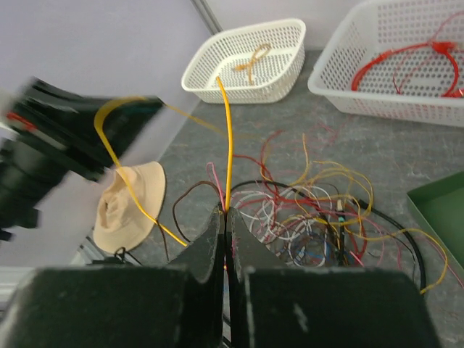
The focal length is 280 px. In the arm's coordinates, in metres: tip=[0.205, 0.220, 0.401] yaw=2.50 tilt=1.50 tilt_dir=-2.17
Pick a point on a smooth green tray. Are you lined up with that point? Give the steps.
Smooth green tray: pixel (436, 203)
Spot straight below the gripper: (351, 319)
Offset right in the image ≈ 0.167 m
Offset up in the image ≈ 0.151 m
Image right, in the arm's axes = (cos(yaw), sin(yaw)) = (cos(2.50), sin(2.50)) = (-0.801, 0.598)
Image up, in the arm's axes = (-sin(yaw), cos(yaw)) = (-0.598, -0.801)
Move = offset right * image right + offset up * image up = 0.167 * (-0.801, 0.598) + 0.151 * (-0.598, -0.801) = (-0.224, -0.021) m
New position = tip + move = (0.205, 0.220) + (-0.224, -0.021) = (-0.019, 0.199) m
Length of the move = sqrt((-0.224)^2 + (-0.021)^2) = 0.225 m
Lined up (within 0.02 m)? 0.225 >= 0.02, so no
